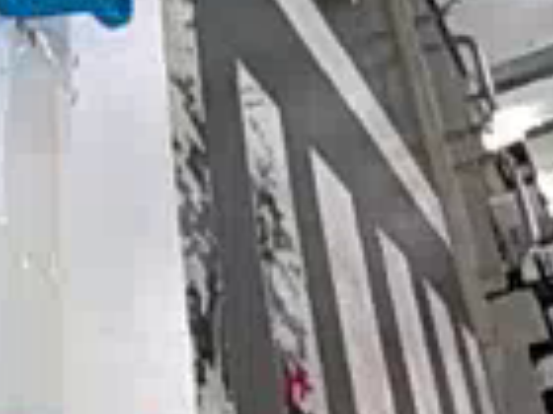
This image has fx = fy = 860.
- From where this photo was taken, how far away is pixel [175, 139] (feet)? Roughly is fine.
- 9 feet
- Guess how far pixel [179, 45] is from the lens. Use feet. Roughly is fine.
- 10 feet
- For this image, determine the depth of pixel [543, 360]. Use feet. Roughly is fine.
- 29 feet
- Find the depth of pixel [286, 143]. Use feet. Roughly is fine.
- 13 feet
